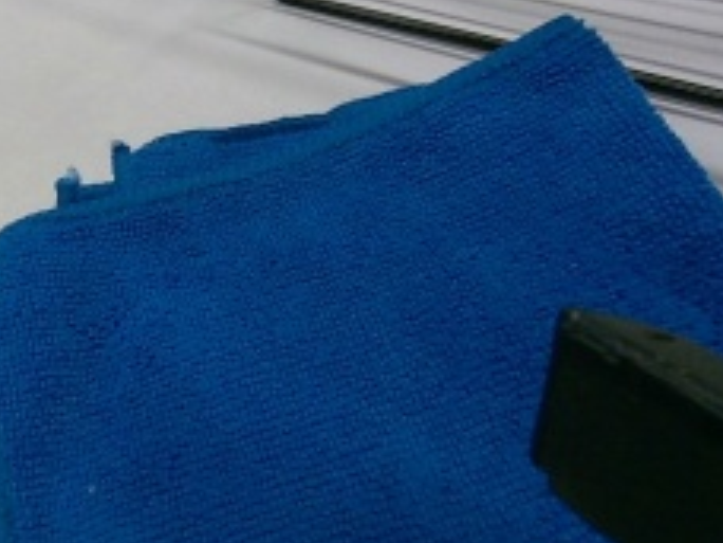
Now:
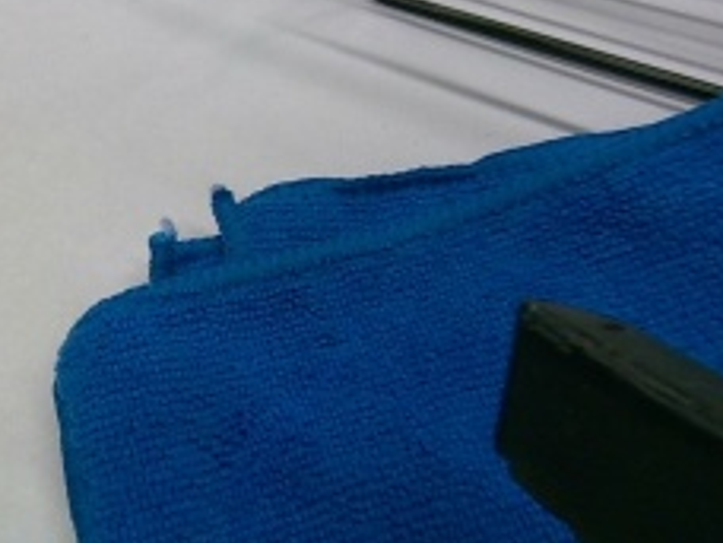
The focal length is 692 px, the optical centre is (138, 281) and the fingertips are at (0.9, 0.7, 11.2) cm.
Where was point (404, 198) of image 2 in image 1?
[268, 143]
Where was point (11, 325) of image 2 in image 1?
out of view
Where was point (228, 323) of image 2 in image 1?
[110, 240]
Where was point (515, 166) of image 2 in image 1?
[360, 114]
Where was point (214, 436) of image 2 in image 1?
[90, 324]
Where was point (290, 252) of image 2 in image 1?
[164, 183]
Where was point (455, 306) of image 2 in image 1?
[300, 222]
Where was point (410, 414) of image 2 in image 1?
[252, 302]
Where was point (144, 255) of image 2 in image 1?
[52, 197]
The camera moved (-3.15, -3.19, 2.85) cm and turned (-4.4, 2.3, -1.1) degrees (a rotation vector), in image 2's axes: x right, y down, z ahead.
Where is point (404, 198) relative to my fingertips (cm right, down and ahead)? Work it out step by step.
In image 1: (268, 143)
Lens distortion: small
Without the rotation = (268, 143) rotated by (4.4, -2.3, 1.1) degrees = (245, 90)
Shift in x = 245 - 404 = -159 px
Pixels from centre = 245 - 138 = 107 px
Depth = (focal length * move right - pixels from centre * move ahead) / shift = (692 * (-3.15) - 107 * 2.85) / (-159) = (-2179.8 - 304.95) / (-159) = -2484.75 / (-159) = 15.6 cm
Right of the camera = (x - centre x) * depth / focal length = (404 - 138) * 15.6 / 692 = 6.0 cm
Down from the camera = (y - centre y) * depth / focal length = (198 - 281) * 15.6 / 692 = -1.9 cm
Offset = (right, down, depth) - fingertips = (6.0, -1.9, 15.6) - (0.9, 0.7, 11.2) = (5.1, -2.6, 4.4) cm
Would closing now pinch that exact spot? no
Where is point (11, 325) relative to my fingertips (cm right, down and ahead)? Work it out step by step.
In image 1: out of view, so can't triangulate
Depth ≈ 17.1 cm
Right of the camera = (x - centre x) * depth / focal length = (11 - 138) * 17.1 / 692 = -3.1 cm
Down from the camera = (y - centre y) * depth / focal length = (325 - 281) * 17.1 / 692 = 1.1 cm
Offset = (right, down, depth) - fingertips = (-3.1, 1.1, 17.1) - (0.9, 0.7, 11.2) = (-4.0, 0.4, 5.9) cm
Would closing now pinch that exact spot? no
